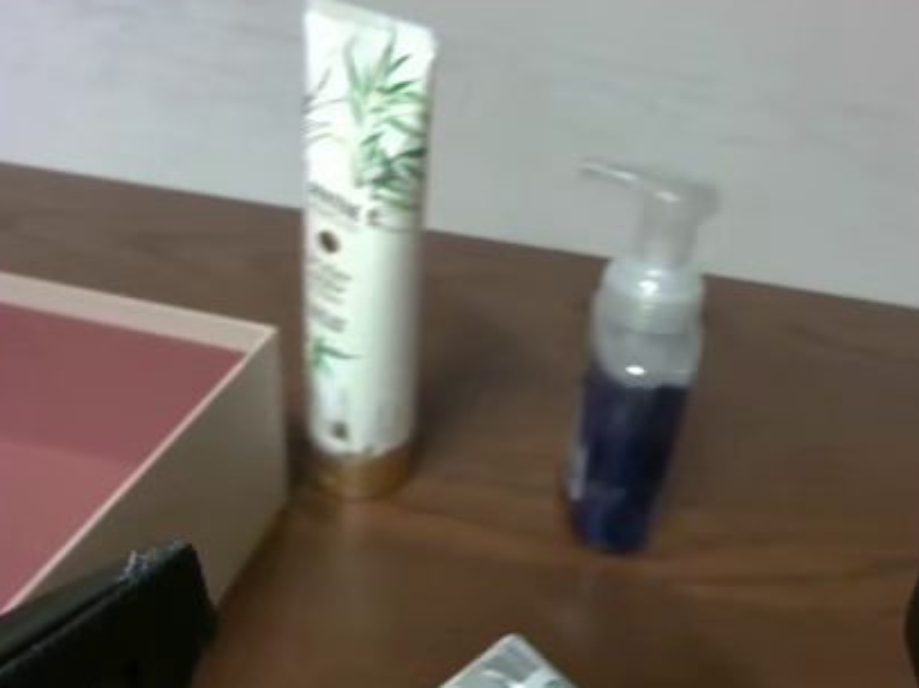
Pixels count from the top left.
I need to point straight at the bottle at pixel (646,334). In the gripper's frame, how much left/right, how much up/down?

3.8 cm to the right, then 4.5 cm down

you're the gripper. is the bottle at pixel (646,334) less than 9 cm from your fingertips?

No

